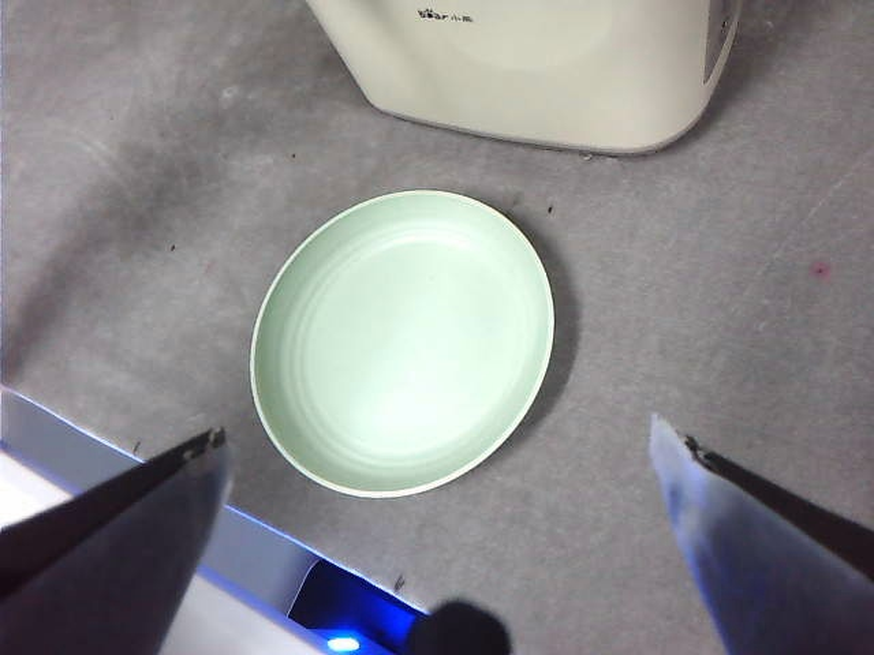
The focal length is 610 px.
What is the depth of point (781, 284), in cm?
34.1
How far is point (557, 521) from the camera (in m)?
0.335
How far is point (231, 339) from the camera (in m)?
0.439
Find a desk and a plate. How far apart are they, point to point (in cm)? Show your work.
Desk: pixel (138, 204), depth: about 51.4 cm
Plate: pixel (403, 340), depth: about 39.2 cm
Difference across the image: about 25.4 cm
Depth difference = 51.4 - 39.2 = 12.2 cm
Straight-line distance = sqrt(difference across the image^2 + depth difference^2) = sqrt(25.4^2 + 12.2^2) = 28.2 cm
